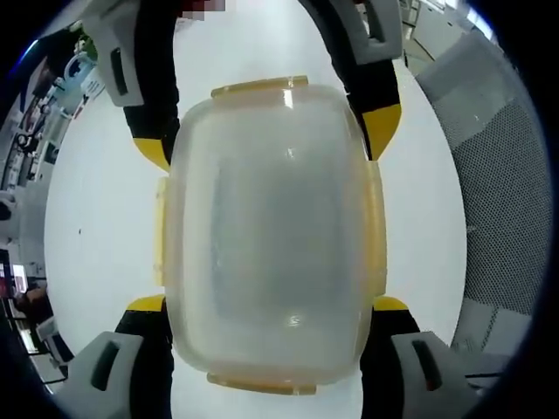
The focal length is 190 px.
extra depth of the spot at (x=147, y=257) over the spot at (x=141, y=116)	0.095 m
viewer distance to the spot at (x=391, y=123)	0.069 m
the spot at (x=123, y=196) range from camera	0.186 m
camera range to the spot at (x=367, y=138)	0.082 m
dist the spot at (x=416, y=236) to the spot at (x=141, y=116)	0.218 m
